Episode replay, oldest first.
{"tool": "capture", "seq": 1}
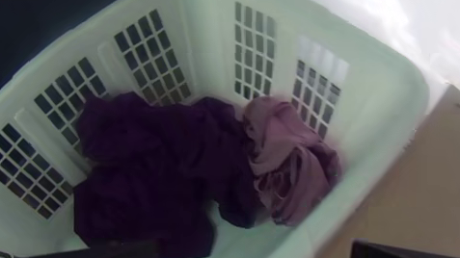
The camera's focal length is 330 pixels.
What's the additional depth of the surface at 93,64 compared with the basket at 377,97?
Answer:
about 4.4 inches
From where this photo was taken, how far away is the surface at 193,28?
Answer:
about 20.7 inches
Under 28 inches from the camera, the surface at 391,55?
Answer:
yes
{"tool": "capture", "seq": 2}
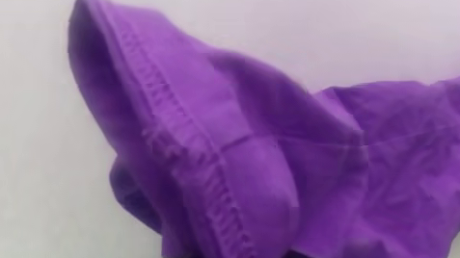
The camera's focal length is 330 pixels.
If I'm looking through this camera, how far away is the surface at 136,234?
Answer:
about 7.0 inches
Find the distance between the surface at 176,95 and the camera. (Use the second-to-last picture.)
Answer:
about 23.4 inches
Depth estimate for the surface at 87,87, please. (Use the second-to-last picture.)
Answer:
about 18.4 inches
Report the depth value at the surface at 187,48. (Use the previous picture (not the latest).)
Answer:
about 21.7 inches
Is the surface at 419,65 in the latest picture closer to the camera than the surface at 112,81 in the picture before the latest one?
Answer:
yes
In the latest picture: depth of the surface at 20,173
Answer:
about 6.3 inches
